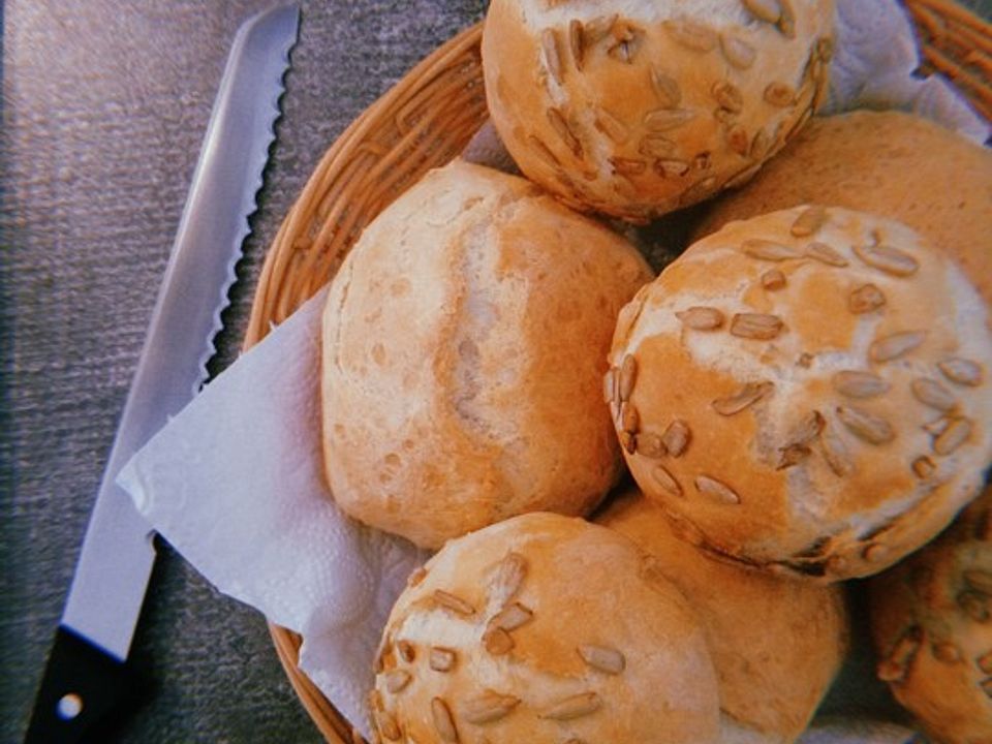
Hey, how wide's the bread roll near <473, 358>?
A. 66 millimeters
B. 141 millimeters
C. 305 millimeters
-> A
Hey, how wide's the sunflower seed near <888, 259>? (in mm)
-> 5 millimeters.
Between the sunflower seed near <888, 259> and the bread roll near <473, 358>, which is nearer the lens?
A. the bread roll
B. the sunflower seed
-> B
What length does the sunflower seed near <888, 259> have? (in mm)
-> 13 millimeters.
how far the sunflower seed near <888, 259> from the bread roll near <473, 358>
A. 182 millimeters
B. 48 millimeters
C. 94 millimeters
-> C
